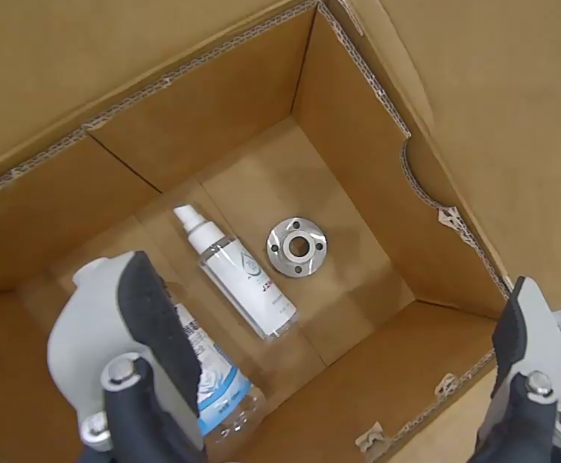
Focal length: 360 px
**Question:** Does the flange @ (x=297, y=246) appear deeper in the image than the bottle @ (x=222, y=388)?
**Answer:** Yep

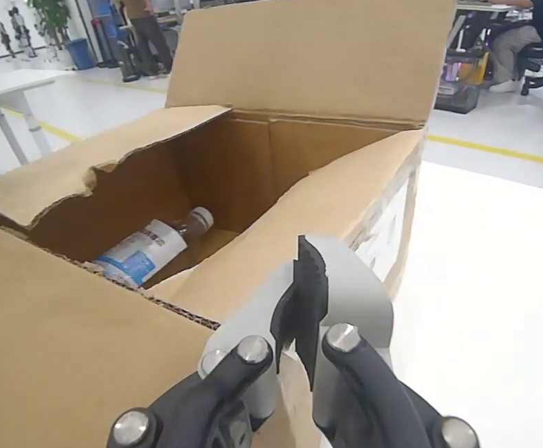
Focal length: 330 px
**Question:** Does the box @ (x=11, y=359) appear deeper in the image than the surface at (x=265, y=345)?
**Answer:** Yep

